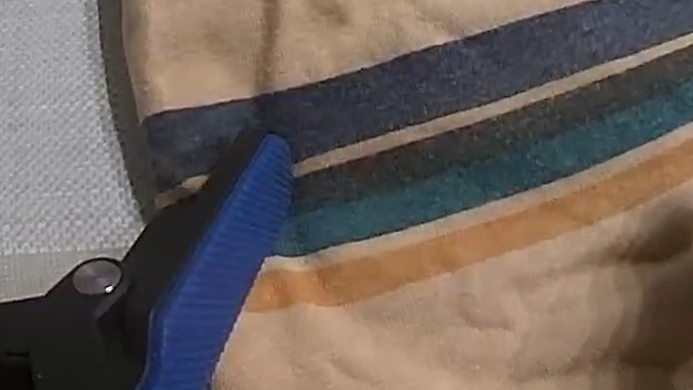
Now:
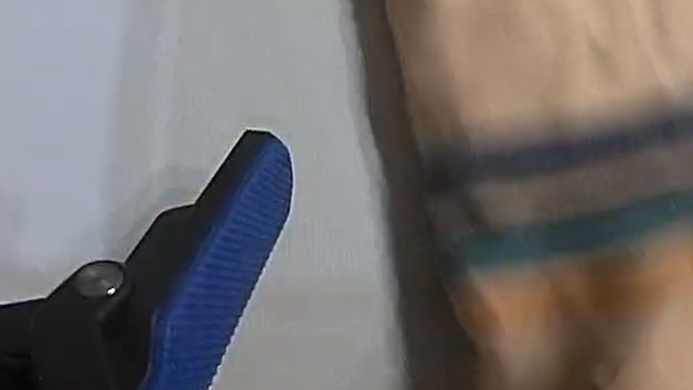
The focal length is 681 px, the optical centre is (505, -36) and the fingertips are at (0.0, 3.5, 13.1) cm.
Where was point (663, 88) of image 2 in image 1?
[407, 32]
